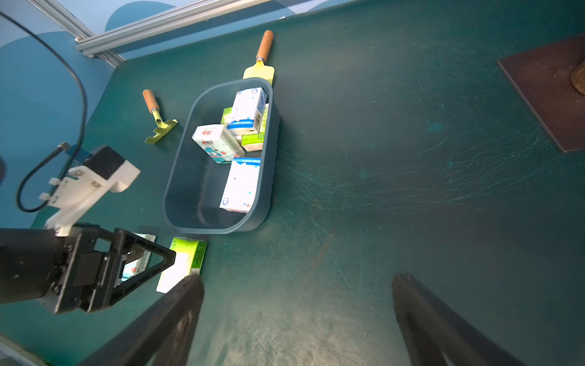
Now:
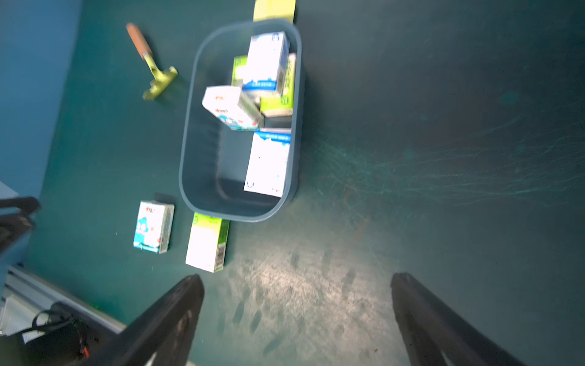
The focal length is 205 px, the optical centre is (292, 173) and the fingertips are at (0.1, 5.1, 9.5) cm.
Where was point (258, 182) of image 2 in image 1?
[232, 198]
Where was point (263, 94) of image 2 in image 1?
[243, 132]
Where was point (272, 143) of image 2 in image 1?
[246, 166]
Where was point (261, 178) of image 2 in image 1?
[234, 195]
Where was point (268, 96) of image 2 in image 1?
[247, 133]
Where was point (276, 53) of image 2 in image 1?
[255, 101]
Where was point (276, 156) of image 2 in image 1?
[249, 176]
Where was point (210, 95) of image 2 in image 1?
[199, 131]
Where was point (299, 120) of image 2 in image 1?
[270, 148]
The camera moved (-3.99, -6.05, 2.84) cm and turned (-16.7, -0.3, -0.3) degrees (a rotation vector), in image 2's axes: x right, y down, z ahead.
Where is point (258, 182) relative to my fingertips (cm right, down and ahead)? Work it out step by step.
In image 1: (232, 198)
Lens distortion: small
Without the rotation = (232, 198) rotated by (16.7, 0.3, 0.3) degrees = (233, 137)
Parallax in y = 137 - 182 = -45 px
Pixels from centre = 137 - 173 = -36 px
Depth = (focal length * move down - pixels from centre * move ahead) / parallax = (205 * (-6.05) - (-36) * 2.84) / (-45) = (-1240.25 - (-102.24)) / (-45) = -1138.01 / (-45) = 25.3 cm
Right of the camera = (x - centre x) * depth / focal length = (258 - 292) * 25.3 / 205 = -4.2 cm
Down from the camera = (y - centre y) * depth / focal length = (182 - 173) * 25.3 / 205 = 1.1 cm
From the fingertips = (right, down, depth) - fingertips = (-4.2, 1.1, 25.3) - (0.1, 5.1, 9.5) = (-4.3, -4.0, 15.8) cm
Would closing now pinch that exact spot? no
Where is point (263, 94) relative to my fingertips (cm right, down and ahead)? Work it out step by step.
In image 1: (243, 132)
Lens distortion: small, but non-square pixels can throw off triangulation
Depth ~ 28.6 cm
Right of the camera ~ -4.0 cm
Down from the camera ~ -10.2 cm
From the fingertips = (right, down, depth) - fingertips = (-4.0, -10.2, 28.6) - (0.1, 5.1, 9.5) = (-4.1, -15.3, 19.1) cm
Would closing now pinch that exact spot? no
